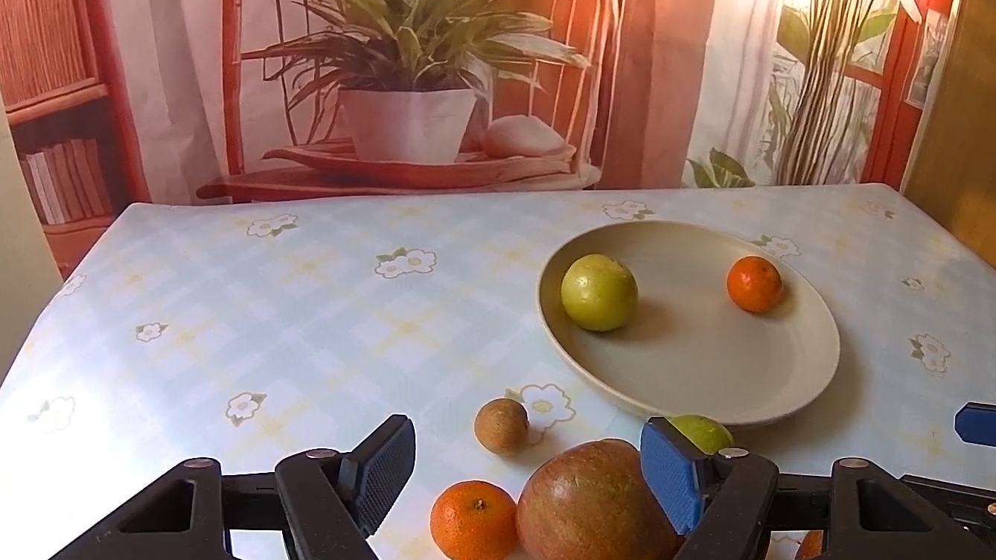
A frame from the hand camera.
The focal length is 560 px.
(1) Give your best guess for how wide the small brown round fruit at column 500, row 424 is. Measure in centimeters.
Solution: Approximately 2.7 cm.
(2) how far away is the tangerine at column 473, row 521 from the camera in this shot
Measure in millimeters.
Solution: 209 mm, roughly.
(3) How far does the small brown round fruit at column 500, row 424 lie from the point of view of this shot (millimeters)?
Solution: It's about 259 mm away.
